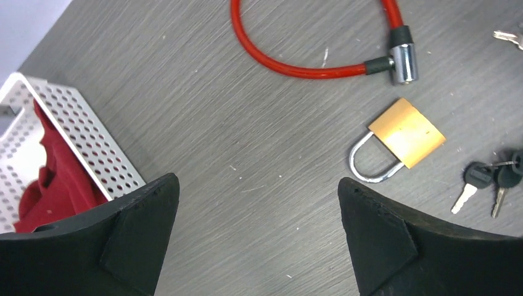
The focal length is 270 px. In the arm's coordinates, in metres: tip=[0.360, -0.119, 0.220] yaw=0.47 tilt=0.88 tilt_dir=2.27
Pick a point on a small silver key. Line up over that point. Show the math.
Small silver key: at (502, 35)
Spot straight below the gripper: (302, 159)
Offset right in the picture ≈ 0.211 m
Offset up in the picture ≈ 0.134 m
Picture right, in the arm's axes = (cos(yaw), sin(yaw)) = (cos(0.47), sin(0.47)) = (0.892, 0.453)
Picture up, in the arm's axes = (-sin(yaw), cos(yaw)) = (-0.453, 0.892)
Move = offset right · picture right + offset up · picture up = 0.211 · (0.892, 0.453) + 0.134 · (-0.453, 0.892) = (0.128, 0.215) m
New position = tip + move = (0.360, -0.119) + (0.128, 0.215) = (0.488, 0.096) m
Distance to move = √(0.128² + 0.215²) = 0.250 m
Lined up before the move (within 0.02 m)? 0.250 ≥ 0.02, so no
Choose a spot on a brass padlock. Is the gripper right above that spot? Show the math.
Brass padlock: at (406, 132)
Spot straight below the gripper: (302, 159)
Offset right in the picture ≈ 0.118 m
Offset up in the picture ≈ 0.033 m
Picture right, in the arm's axes = (cos(yaw), sin(yaw)) = (cos(0.47), sin(0.47)) = (0.892, 0.453)
Picture up, in the arm's axes = (-sin(yaw), cos(yaw)) = (-0.453, 0.892)
Move = offset right · picture right + offset up · picture up = 0.118 · (0.892, 0.453) + 0.033 · (-0.453, 0.892) = (0.090, 0.083) m
New position = tip + move = (0.360, -0.119) + (0.090, 0.083) = (0.450, -0.036) m
Distance to move = √(0.090² + 0.083²) = 0.122 m
Lined up (within 0.02 m)? 0.122 ≥ 0.02, so no
